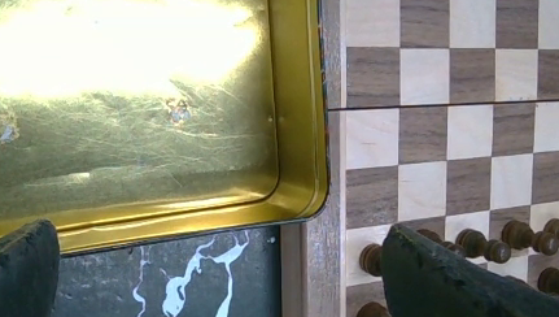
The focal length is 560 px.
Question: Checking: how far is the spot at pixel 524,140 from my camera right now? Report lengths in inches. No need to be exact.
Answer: approx. 13in

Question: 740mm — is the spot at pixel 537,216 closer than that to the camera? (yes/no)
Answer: yes

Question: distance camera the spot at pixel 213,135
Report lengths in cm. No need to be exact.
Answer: approx. 27cm

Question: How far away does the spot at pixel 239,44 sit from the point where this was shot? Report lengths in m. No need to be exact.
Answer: approx. 0.27m

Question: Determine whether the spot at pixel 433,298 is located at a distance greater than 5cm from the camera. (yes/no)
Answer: yes

